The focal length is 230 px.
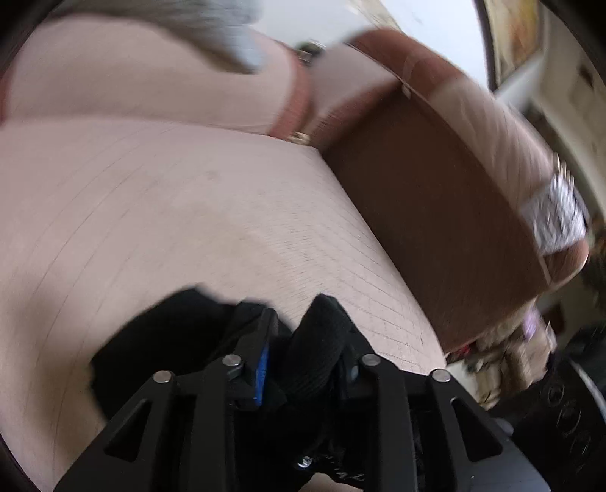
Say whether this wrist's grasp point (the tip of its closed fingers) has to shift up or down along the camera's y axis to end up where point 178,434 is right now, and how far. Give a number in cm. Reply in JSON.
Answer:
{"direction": "down", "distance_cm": 2.2}

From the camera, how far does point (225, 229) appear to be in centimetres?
28.4

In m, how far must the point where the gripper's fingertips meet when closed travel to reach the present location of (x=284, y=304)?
0.152

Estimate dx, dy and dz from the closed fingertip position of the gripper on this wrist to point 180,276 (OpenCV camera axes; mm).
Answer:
(-123, -13, 84)

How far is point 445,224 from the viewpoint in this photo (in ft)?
1.668

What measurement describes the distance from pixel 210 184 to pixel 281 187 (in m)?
0.148

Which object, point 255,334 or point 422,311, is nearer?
point 255,334

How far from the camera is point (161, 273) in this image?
0.663ft

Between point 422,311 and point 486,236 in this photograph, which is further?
point 422,311

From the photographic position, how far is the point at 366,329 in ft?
1.139

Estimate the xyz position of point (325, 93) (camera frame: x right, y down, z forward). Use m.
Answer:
(0.068, -0.455, 0.541)

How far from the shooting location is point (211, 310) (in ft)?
0.617

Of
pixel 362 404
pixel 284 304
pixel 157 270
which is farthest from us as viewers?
pixel 284 304

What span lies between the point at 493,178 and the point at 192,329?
62.7 centimetres

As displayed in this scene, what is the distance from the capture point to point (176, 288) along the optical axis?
0.205 meters

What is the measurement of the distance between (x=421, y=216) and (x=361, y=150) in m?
0.263

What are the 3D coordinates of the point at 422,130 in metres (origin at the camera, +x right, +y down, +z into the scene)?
(0.334, -0.344, 0.512)

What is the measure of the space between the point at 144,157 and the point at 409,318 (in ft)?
1.874

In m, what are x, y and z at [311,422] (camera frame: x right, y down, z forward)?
(0.004, 0.065, 0.074)

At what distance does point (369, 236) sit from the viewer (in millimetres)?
550

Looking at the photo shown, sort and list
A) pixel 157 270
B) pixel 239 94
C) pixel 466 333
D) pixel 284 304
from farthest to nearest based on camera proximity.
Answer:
pixel 466 333, pixel 239 94, pixel 284 304, pixel 157 270

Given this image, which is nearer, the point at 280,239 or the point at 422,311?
the point at 280,239

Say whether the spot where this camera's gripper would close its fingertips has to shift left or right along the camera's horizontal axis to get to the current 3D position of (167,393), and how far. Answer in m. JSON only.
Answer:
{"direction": "left", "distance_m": 0.042}

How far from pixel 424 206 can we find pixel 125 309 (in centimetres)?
63.4

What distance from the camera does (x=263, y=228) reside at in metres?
0.329

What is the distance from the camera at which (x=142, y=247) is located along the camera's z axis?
200 mm

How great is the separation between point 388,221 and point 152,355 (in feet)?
1.983
